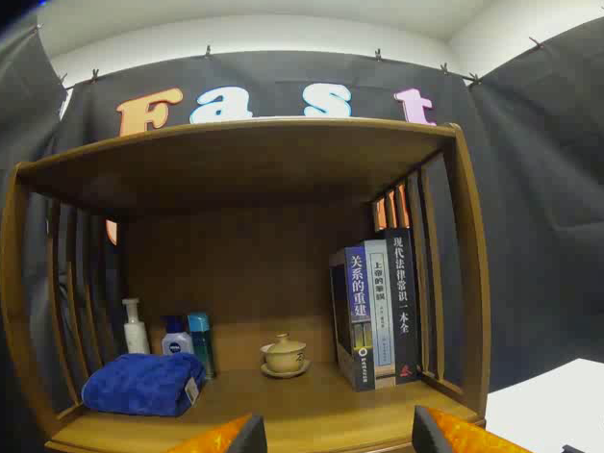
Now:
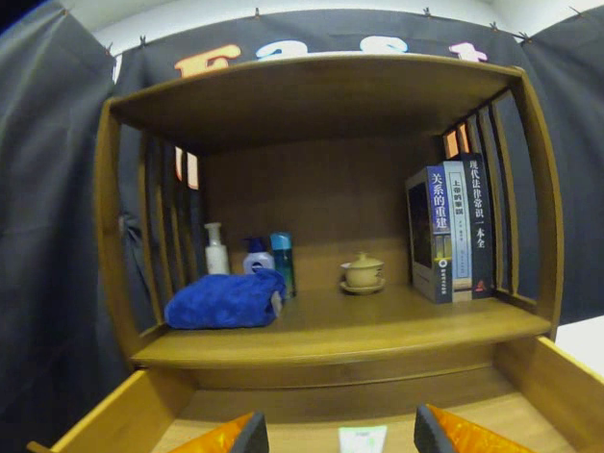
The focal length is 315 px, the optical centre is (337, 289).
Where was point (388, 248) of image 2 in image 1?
[312, 327]
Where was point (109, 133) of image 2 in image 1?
[15, 204]
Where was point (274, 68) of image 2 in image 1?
[188, 136]
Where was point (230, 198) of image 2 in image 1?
[150, 269]
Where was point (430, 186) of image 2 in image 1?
[349, 269]
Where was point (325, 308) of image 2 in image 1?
[245, 394]
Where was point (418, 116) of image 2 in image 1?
[346, 183]
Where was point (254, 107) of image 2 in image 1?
[168, 176]
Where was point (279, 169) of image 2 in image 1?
[199, 239]
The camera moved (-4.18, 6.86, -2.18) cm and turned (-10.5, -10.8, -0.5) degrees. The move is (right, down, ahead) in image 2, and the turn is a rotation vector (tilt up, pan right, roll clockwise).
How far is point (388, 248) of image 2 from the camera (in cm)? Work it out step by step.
Match in image 1: (312, 327)
Lens distortion: too large to triangulate
Depth: about 68.0 cm
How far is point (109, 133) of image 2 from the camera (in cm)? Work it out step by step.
Match in image 1: (15, 204)
Lens distortion: too large to triangulate
Depth: about 29.1 cm
